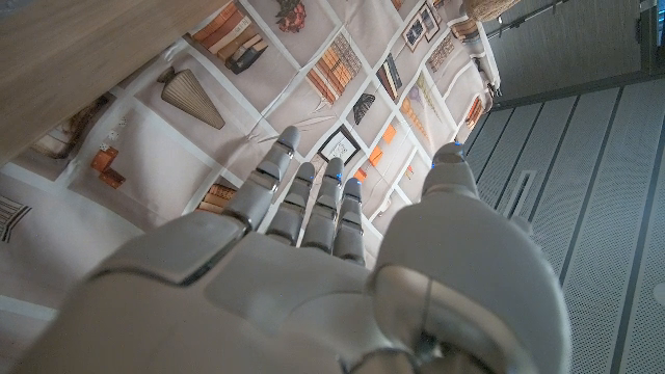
Query: Going by depth from the camera, is the spot at pixel (599, 250) the nearer one relative to the spot at pixel (160, 129)? Write 1 for yes and 0 for no.
Result: 0
Query: Guess how far the spot at pixel (590, 198) is from the lens.
Result: 122.6 cm
Query: Depth estimate for the spot at pixel (480, 81), please.
Result: 103.2 cm
Query: Say the depth of the spot at pixel (383, 156).
Result: 79.7 cm
Query: Compute the norm of the vector from the spot at pixel (219, 174) to the spot at pixel (160, 129).
Result: 13.4 cm
